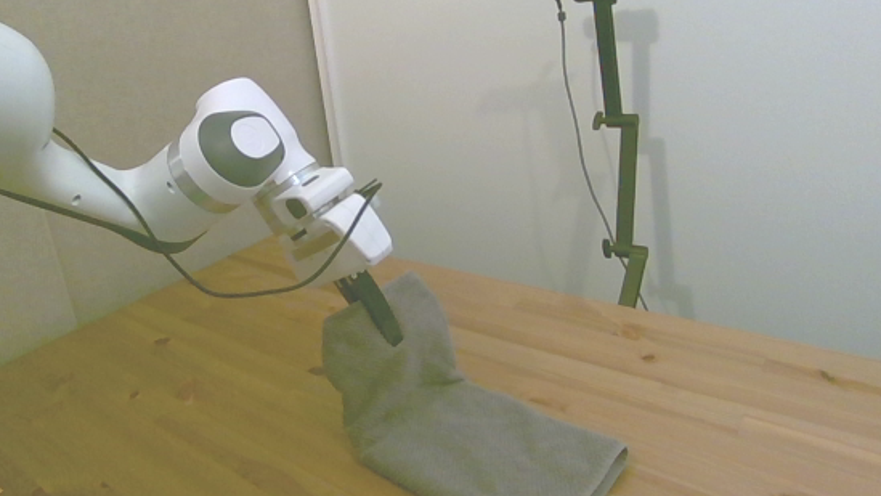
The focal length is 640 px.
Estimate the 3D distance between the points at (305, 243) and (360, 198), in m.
0.12
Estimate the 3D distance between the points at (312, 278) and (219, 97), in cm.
24.8
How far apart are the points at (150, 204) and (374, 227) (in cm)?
22.7
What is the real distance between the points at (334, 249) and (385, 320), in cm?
10.8
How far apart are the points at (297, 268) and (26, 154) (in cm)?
37.3
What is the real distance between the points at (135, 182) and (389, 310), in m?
0.31
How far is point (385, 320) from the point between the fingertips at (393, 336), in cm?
2.5
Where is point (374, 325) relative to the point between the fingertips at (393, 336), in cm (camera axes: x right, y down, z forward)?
-2.2, -1.4, -0.5
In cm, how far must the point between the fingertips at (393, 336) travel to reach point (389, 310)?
3.2
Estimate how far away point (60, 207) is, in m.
0.59
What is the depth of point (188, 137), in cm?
61.4
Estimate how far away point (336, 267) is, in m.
0.71
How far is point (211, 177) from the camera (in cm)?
60.3
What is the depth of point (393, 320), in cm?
72.9
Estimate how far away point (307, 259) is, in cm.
75.6
